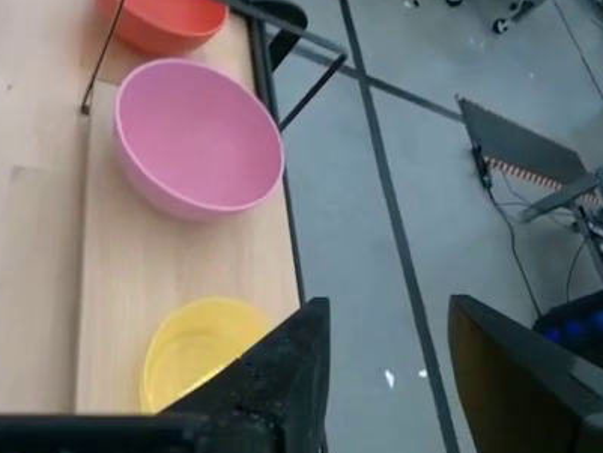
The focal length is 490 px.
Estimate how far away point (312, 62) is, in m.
2.207
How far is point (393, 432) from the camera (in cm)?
157.9
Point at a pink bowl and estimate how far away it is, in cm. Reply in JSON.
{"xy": [199, 139], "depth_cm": 46.5}
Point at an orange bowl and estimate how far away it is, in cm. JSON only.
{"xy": [160, 0], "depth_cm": 57.8}
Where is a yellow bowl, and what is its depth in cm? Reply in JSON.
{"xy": [215, 327], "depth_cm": 39.5}
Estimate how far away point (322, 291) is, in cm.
167.2
